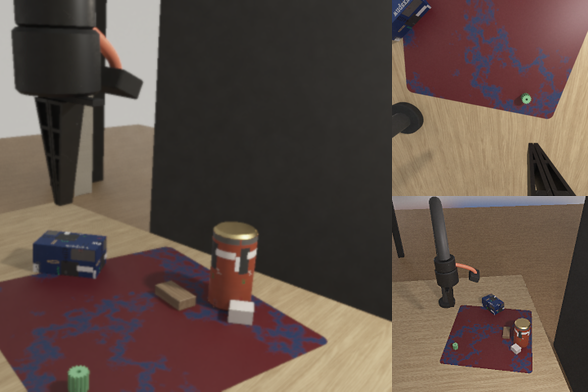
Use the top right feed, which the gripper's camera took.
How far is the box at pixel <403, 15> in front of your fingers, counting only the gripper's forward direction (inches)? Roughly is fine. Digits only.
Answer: 7
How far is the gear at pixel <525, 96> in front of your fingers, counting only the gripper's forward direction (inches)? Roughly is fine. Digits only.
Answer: 7
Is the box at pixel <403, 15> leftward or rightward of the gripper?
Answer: left
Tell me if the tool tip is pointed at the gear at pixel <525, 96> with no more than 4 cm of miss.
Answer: yep
